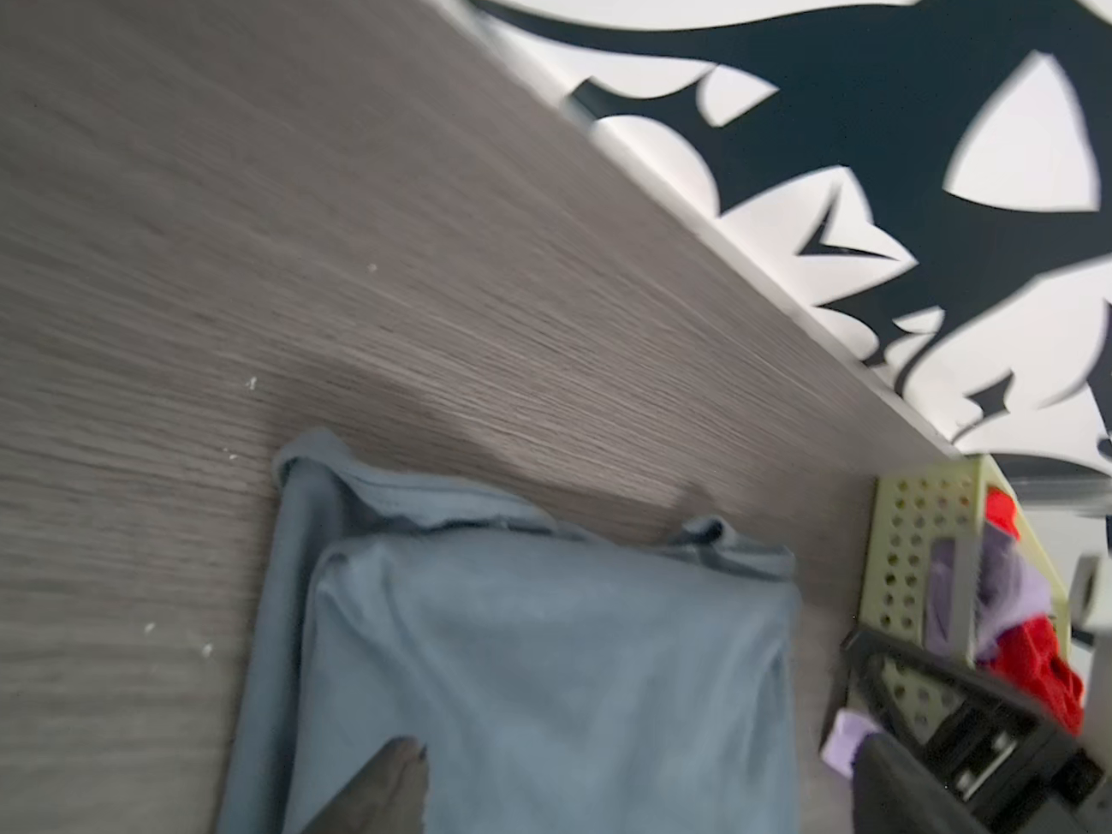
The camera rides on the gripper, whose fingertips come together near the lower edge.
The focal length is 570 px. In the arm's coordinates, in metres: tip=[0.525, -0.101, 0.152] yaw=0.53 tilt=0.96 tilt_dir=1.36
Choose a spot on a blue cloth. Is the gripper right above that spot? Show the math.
Blue cloth: pixel (581, 668)
Going straight down, the gripper lands at: (347, 673)
Gap right in the picture ≈ 0.091 m
Gap up in the picture ≈ -0.007 m
Picture right, in the arm's axes = (cos(yaw), sin(yaw)) = (cos(0.53), sin(0.53)) = (0.863, 0.506)
Picture up, in the arm's axes = (-sin(yaw), cos(yaw)) = (-0.506, 0.863)
Move = gap right × picture right + gap up × picture up = 0.091 × (0.863, 0.506) + (-0.007) × (-0.506, 0.863) = (0.082, 0.040) m
Goal = tip + move = (0.525, -0.101) + (0.082, 0.040) = (0.607, -0.061) m
Distance to move = √(0.082² + 0.040²) = 0.091 m
Lined up (within 0.02 m)? 0.091 ≥ 0.02, so no
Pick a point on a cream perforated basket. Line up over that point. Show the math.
Cream perforated basket: pixel (930, 503)
Going straight down, the gripper lands at: (347, 673)
Gap right in the picture ≈ 0.406 m
Gap up in the picture ≈ 0.074 m
Picture right, in the arm's axes = (cos(yaw), sin(yaw)) = (cos(0.53), sin(0.53)) = (0.863, 0.506)
Picture up, in the arm's axes = (-sin(yaw), cos(yaw)) = (-0.506, 0.863)
Move = gap right × picture right + gap up × picture up = 0.406 × (0.863, 0.506) + 0.074 × (-0.506, 0.863) = (0.313, 0.269) m
Goal = tip + move = (0.525, -0.101) + (0.313, 0.269) = (0.838, 0.168) m
Distance to move = √(0.313² + 0.269²) = 0.413 m
Lined up already (within 0.02 m)? 0.413 ≥ 0.02, so no
